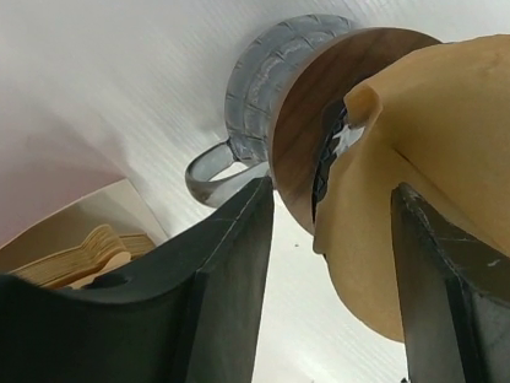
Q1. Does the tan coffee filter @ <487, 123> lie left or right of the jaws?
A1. right

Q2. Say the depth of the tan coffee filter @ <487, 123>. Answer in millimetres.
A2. about 155 millimetres

